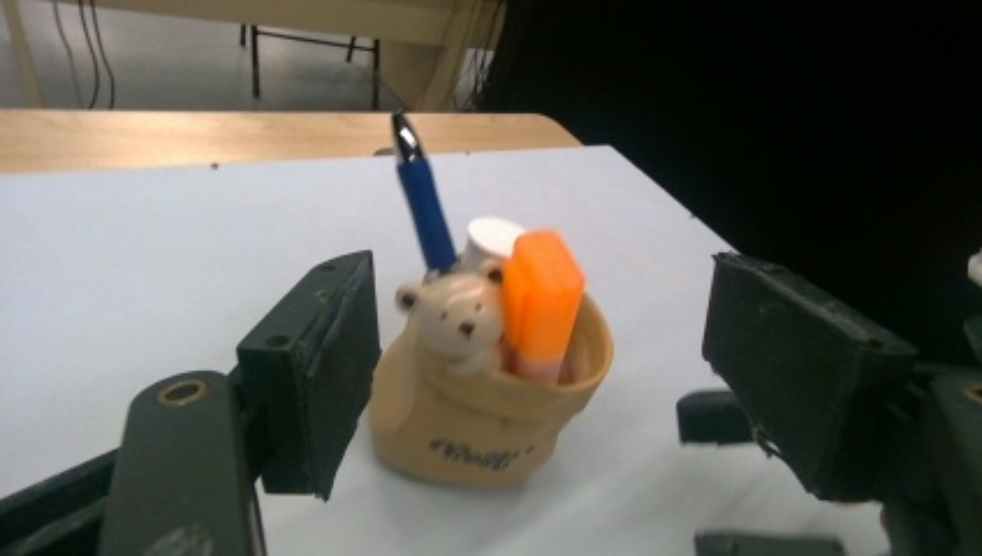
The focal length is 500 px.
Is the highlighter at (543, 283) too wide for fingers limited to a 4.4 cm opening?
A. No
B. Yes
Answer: A. No
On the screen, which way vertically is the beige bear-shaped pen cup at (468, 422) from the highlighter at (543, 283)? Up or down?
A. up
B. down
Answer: B. down
